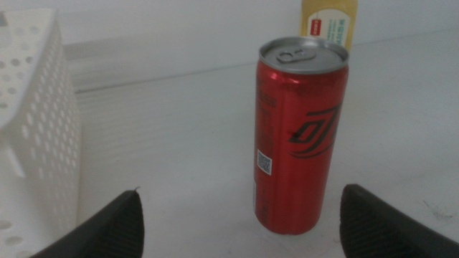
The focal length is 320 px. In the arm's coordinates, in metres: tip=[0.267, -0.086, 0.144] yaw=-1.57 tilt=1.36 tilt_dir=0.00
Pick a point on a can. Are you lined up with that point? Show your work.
Can: at (300, 136)
Spot straight below the gripper: below the image
Offset right in the image ≈ 0.038 m
Offset up in the image ≈ 0.078 m
Image right, in the arm's axes = (cos(yaw), sin(yaw)) = (cos(-1.57), sin(-1.57)) = (0.001, -1.000)
Image up, in the arm's axes = (-sin(yaw), cos(yaw)) = (1.000, 0.001)
Move = offset right · image right + offset up · image up = 0.038 · (0.001, -1.000) + 0.078 · (1.000, 0.001) = (0.078, -0.038) m
Target = tip + move = (0.267, -0.086) + (0.078, -0.038) = (0.345, -0.124) m
Distance to move = √(0.078² + (-0.038)²) = 0.087 m
Lined up (within 0.02 m)? 0.087 ≥ 0.02, so no
